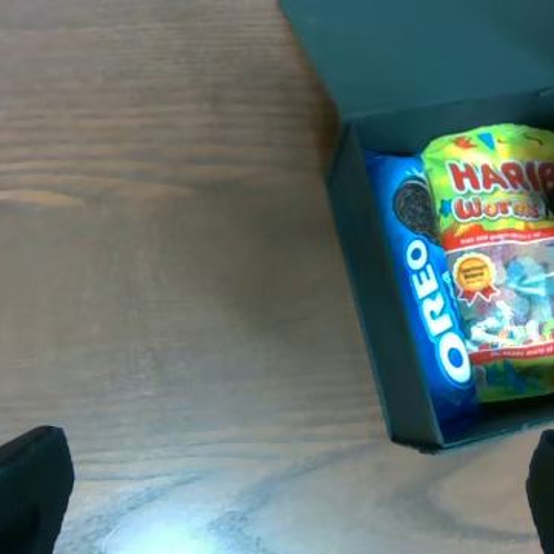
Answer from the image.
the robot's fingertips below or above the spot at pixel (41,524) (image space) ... above
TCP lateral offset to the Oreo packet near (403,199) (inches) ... right: 3
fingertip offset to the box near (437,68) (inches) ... right: 3, then up: 2, then forward: 10
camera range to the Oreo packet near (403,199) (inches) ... 12
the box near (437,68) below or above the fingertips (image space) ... above
